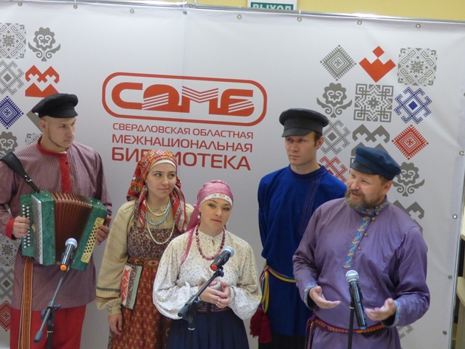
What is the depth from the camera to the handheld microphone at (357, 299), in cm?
530.0
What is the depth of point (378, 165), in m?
5.680
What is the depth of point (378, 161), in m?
5.680
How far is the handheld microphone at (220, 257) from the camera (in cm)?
562.0
